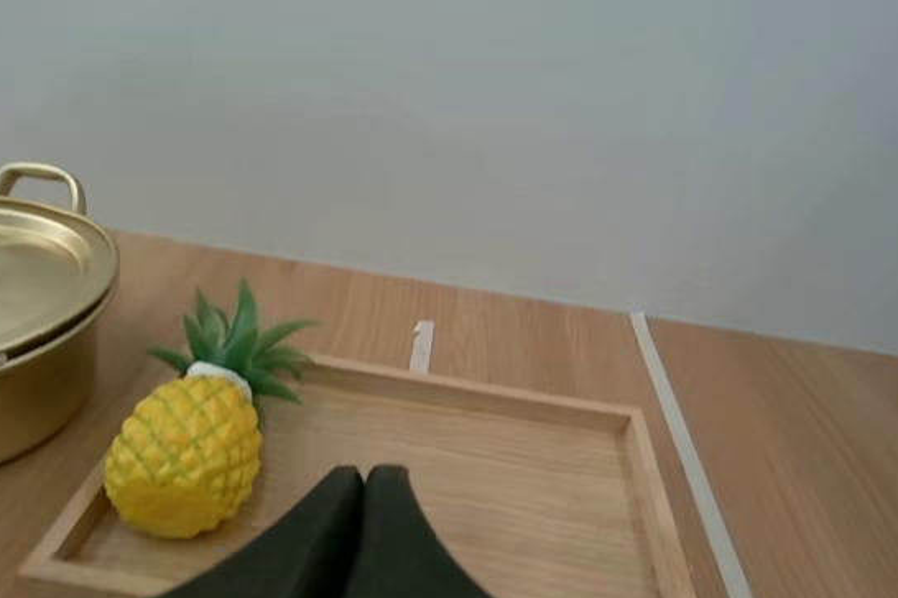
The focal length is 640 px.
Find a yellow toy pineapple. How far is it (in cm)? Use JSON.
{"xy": [181, 467], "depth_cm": 23.8}
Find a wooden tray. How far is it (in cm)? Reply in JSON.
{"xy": [540, 487], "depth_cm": 32.5}
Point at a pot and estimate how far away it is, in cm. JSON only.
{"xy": [13, 275], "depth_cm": 30.3}
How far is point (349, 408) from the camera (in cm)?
35.3
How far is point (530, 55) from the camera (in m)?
0.412
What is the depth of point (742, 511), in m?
0.341
